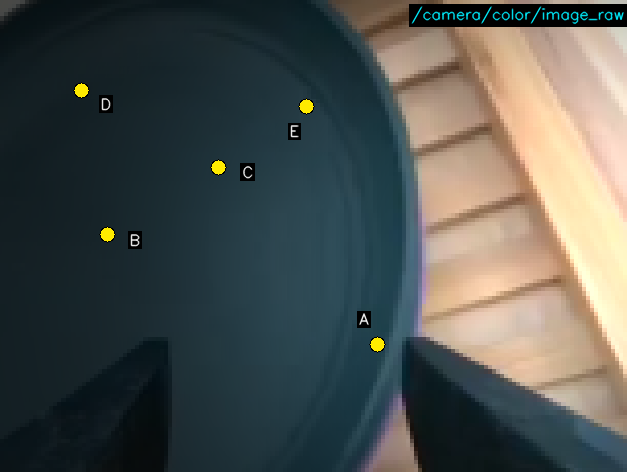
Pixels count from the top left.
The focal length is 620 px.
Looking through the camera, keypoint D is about 20 cm away.
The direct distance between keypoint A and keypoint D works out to 13 cm.
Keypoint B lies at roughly 19 cm from the camera.
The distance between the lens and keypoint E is 17 cm.
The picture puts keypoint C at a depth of 18 cm.
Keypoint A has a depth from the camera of 14 cm.
